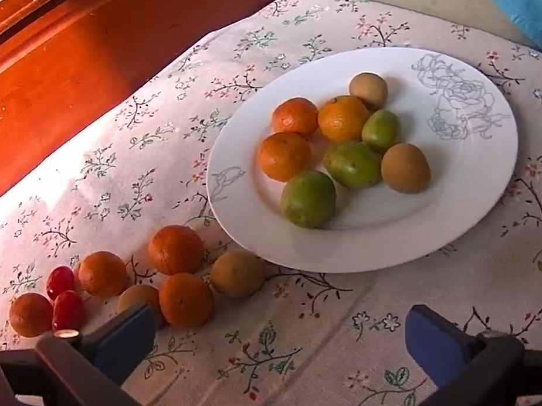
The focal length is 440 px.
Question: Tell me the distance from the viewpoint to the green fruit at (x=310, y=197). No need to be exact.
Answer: Depth: 23 cm.

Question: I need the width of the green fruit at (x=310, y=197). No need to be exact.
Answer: Somewhere near 3 cm.

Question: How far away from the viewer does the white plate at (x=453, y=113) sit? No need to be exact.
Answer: 27 cm.

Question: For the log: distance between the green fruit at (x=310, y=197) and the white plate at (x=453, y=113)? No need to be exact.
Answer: Roughly 12 cm.

